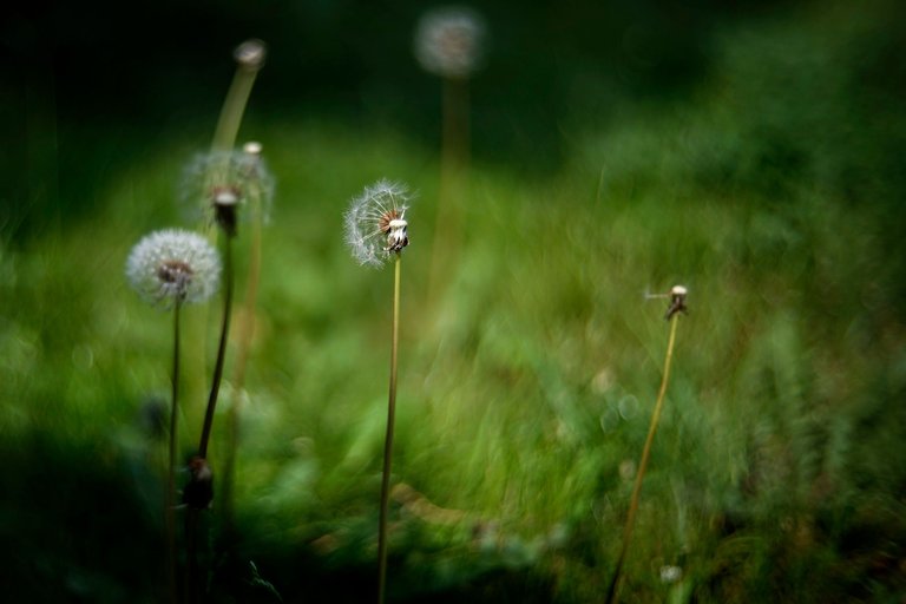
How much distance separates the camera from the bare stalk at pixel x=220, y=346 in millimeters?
554 mm
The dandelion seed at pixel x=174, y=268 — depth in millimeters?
591 mm
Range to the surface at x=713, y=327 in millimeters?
810 mm
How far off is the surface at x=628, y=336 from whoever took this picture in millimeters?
829 mm
